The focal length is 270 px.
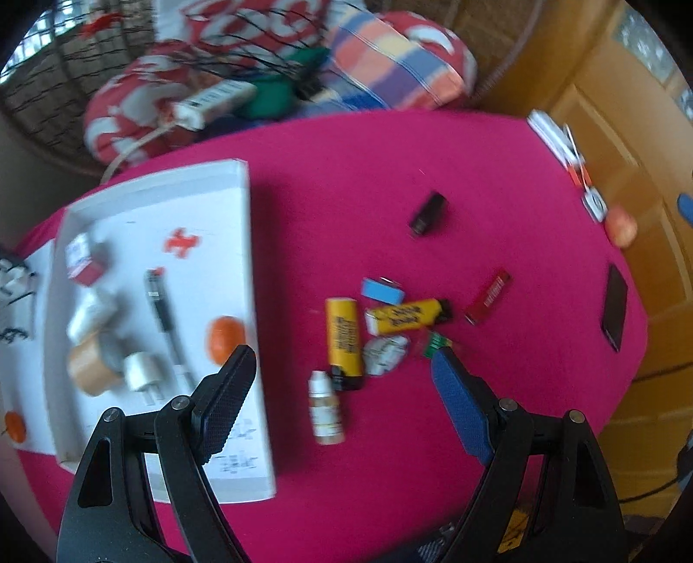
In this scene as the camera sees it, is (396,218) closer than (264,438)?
No

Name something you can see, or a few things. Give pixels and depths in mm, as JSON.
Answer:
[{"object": "pink-covered bench", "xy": [390, 173], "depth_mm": 293}]

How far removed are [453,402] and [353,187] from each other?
9.69 inches

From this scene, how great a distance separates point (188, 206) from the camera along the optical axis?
9.60 inches

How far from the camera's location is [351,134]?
31.0cm

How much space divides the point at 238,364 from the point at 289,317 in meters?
0.131

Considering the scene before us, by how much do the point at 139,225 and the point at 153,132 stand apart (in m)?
0.147

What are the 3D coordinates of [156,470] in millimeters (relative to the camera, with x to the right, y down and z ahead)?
(-172, 174, 151)

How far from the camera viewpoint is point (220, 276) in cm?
22.6

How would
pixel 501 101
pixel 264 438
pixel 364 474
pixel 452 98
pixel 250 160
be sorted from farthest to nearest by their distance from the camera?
pixel 501 101 → pixel 452 98 → pixel 250 160 → pixel 364 474 → pixel 264 438

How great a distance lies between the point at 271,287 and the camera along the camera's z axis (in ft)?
0.759

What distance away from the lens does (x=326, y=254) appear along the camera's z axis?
248 millimetres

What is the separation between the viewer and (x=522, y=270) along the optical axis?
10.80 inches

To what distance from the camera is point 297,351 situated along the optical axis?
216 millimetres

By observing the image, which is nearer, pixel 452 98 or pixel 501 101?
pixel 452 98

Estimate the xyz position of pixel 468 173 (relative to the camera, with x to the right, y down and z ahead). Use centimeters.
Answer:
(17.2, -14.9, 31.4)

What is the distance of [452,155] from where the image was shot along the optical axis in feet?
1.055

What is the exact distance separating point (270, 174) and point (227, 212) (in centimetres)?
6.6
